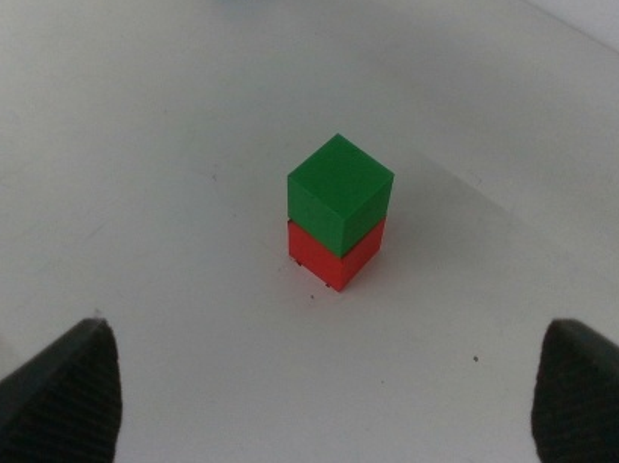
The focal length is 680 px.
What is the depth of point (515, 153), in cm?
57.4
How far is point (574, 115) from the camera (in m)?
0.59
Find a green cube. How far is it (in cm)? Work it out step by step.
Pixel: (339, 185)
Edge pixels: (304, 227), (373, 159)
Span in the image = √((373 − 304)² + (227 − 159)²) = 97 px
Real span ≈ 6.6 cm
Distance from the camera = focal length × real span / span in the image = 680 × 6.6 / 97 = 46.3 cm
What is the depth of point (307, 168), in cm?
43.1
